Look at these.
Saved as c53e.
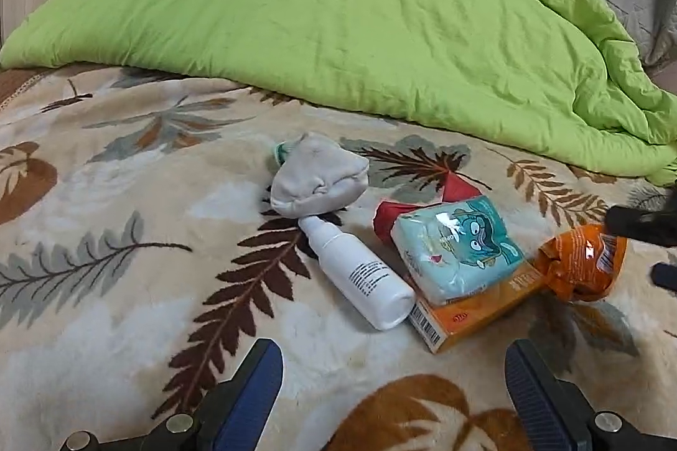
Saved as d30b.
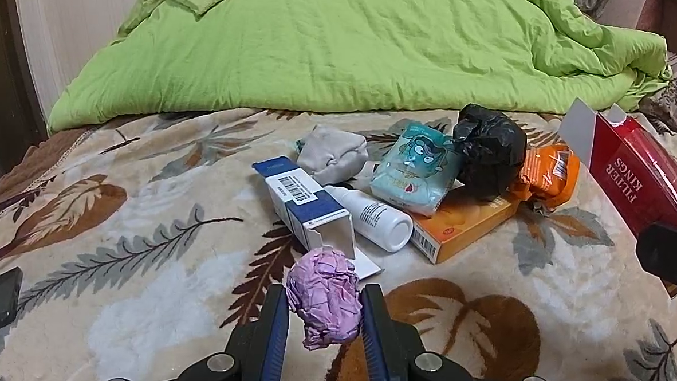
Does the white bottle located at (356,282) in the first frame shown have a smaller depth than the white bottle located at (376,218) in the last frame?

yes

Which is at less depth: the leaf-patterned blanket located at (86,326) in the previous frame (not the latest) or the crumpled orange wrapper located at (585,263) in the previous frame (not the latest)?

the leaf-patterned blanket

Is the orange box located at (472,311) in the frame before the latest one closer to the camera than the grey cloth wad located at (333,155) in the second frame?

yes

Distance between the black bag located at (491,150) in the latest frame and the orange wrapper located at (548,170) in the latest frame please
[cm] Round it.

about 8 cm

